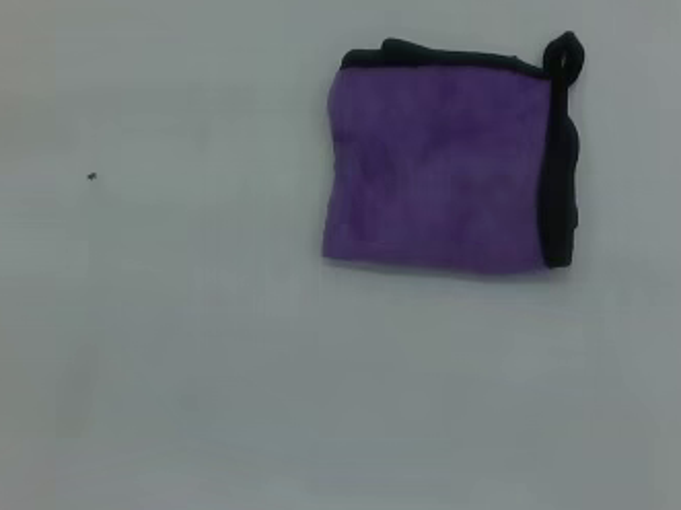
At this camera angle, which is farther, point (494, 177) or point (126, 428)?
point (494, 177)

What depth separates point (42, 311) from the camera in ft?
1.791

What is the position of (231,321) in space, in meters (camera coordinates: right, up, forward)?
(-0.047, -0.029, 0.541)

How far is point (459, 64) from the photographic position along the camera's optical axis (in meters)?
0.596

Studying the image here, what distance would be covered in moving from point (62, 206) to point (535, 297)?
0.219 metres

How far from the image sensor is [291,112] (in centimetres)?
60.4

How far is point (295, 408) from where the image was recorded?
0.518m

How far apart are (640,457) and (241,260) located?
0.624ft

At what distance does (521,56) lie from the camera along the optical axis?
0.620m

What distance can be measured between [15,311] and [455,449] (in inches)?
7.91

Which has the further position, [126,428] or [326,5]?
[326,5]

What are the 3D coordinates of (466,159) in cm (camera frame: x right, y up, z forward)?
(5.7, 4.3, 56.9)

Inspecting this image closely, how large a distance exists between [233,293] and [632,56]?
0.231 meters

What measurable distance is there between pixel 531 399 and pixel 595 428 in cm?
2.8

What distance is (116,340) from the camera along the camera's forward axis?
537mm

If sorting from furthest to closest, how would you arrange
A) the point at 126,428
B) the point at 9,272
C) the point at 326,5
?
the point at 326,5 → the point at 9,272 → the point at 126,428

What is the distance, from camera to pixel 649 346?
0.530m

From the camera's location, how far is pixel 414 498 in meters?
0.495

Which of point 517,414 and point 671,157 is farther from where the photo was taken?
point 671,157

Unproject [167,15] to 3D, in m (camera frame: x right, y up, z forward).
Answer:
(-0.088, 0.122, 0.640)

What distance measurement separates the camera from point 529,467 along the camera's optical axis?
0.501 meters

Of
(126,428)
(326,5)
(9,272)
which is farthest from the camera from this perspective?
(326,5)

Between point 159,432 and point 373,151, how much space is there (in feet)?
0.532
